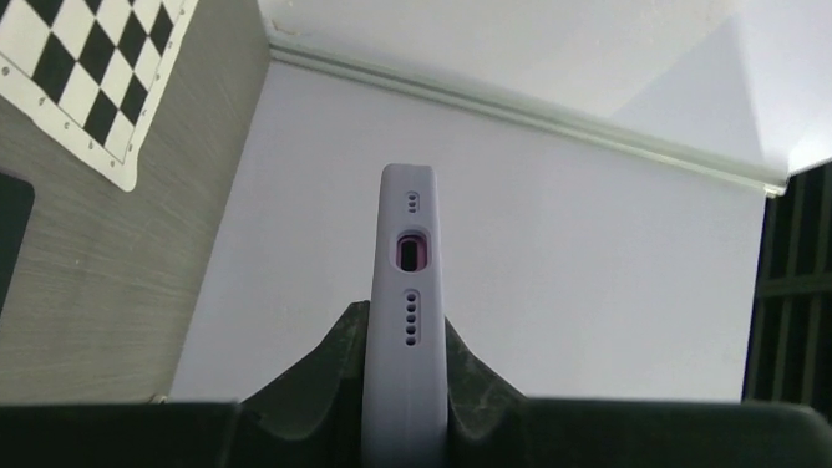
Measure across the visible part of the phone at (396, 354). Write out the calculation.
Physical size ≈ 1.3 cm
Edges: (365, 354), (445, 354)
Apparent size = 445 - 365 = 80 px
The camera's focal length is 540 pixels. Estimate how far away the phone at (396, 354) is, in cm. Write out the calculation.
Depth = focal length × physical size / apparent size = 540 × 1.3 / 80 = 8.8 cm
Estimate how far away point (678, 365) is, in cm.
92.0
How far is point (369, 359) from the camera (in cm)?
8.9
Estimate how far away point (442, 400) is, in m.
0.083
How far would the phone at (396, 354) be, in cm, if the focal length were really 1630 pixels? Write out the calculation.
Depth = focal length × physical size / apparent size = 1630 × 1.3 / 80 = 26.5 cm
